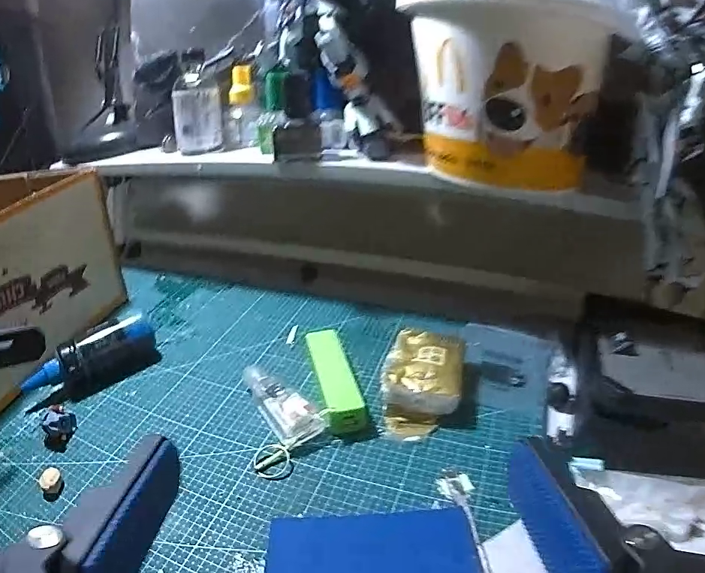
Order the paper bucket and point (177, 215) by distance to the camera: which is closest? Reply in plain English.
Depth-wise, of the paper bucket and point (177, 215), the nearer is the paper bucket.

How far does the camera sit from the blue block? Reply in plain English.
The distance from the camera to the blue block is 20.9 cm.

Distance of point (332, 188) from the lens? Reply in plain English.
From where the picture was taken, point (332, 188) is about 50.1 cm away.

